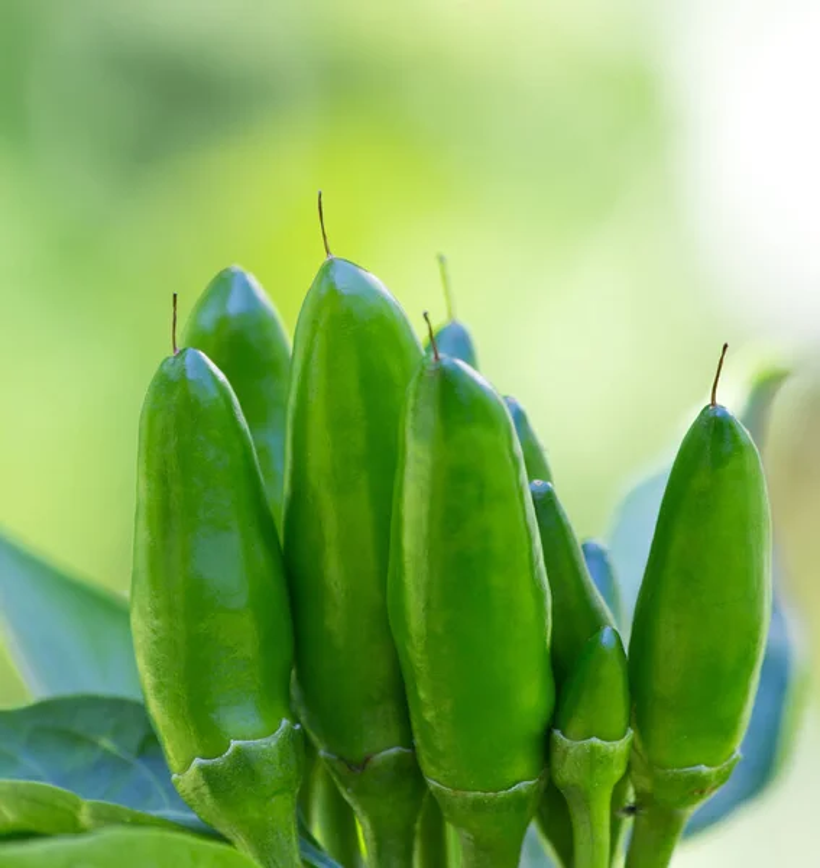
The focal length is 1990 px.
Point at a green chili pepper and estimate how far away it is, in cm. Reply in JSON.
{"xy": [353, 547], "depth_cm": 18.1}
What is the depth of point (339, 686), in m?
0.18
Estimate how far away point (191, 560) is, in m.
0.18
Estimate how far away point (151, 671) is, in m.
0.18
